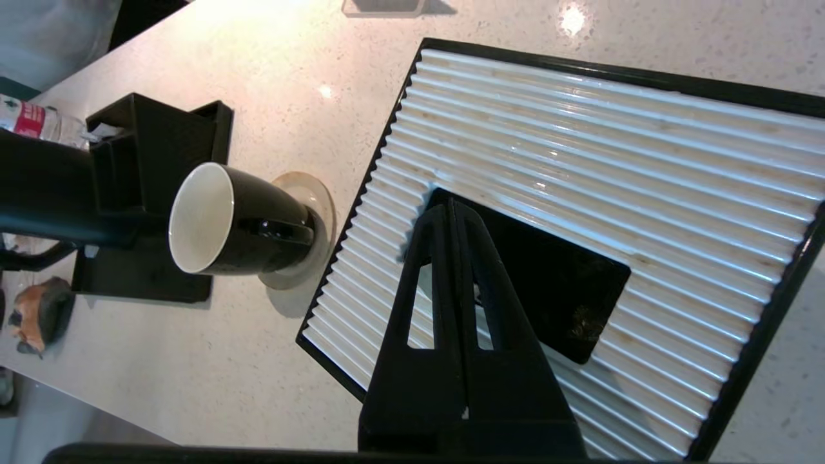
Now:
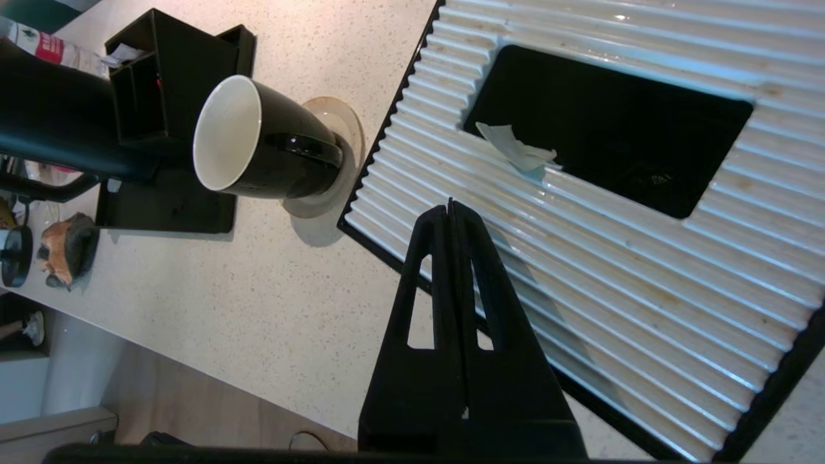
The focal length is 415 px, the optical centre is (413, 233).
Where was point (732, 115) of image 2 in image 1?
[614, 277]
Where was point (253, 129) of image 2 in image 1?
[227, 210]
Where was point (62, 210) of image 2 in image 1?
[37, 274]
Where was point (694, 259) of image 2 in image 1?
[590, 403]
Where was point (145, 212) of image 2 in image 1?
[122, 277]
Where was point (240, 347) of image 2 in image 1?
[217, 418]
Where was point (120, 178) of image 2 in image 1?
[98, 245]
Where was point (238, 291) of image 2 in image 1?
[214, 361]
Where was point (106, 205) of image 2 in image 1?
[83, 270]
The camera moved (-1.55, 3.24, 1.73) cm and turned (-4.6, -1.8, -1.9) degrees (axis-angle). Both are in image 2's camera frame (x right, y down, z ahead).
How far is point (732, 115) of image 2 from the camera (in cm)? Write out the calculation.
Same point in image 1: (614, 277)
Lens distortion: small
Corrected for the turn = (614, 277) rotated by (4.6, 1.8, 1.9) degrees = (628, 251)
Shift in y = 251 − 115 = 136 px
Pixels from centre = 251 − 233 = 18 px
Depth = (focal length × move down − pixels from centre × move ahead) / shift = (415 × 3.24 − 18 × 1.73) / 136 = (1344.6 − 31.14) / 136 = 1313.46 / 136 = 9.7 cm
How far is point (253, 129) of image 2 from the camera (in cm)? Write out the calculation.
Same point in image 1: (227, 210)
Lens distortion: small
Corrected for the turn = (227, 210) rotated by (4.6, 1.8, 1.9) degrees = (242, 171)
Shift in y = 171 − 129 = 42 px
Pixels from centre = 171 − 233 = -62 px
Depth = (focal length × move down − pixels from centre × move ahead) / shift = (415 × 3.24 − (-62) × 1.73) / 42 = (1344.6 − (-107.26)) / 42 = 1451.86 / 42 = 34.6 cm
